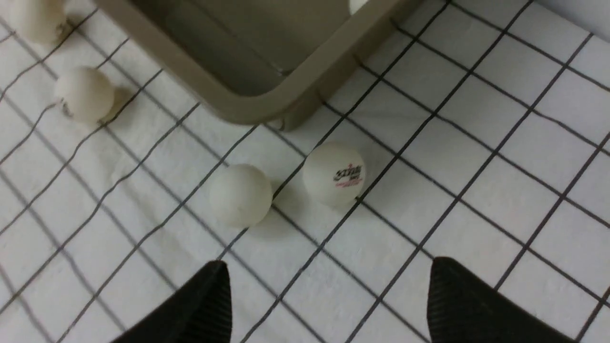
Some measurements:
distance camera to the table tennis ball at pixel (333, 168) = 0.256 metres
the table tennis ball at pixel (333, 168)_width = 0.038 metres
